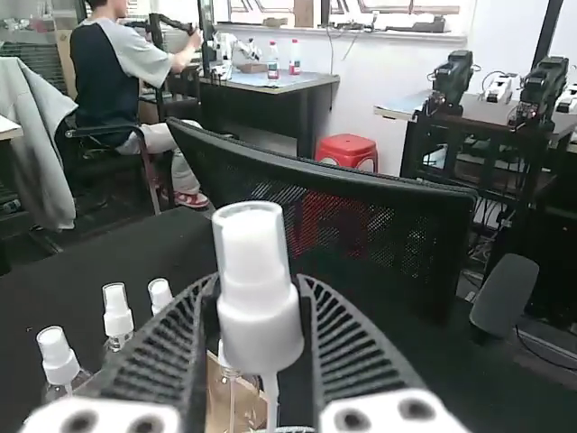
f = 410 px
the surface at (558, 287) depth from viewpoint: 146 centimetres
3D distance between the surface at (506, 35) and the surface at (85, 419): 200 centimetres
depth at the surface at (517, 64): 168 centimetres
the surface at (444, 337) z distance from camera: 51 centimetres
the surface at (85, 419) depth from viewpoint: 7 centimetres
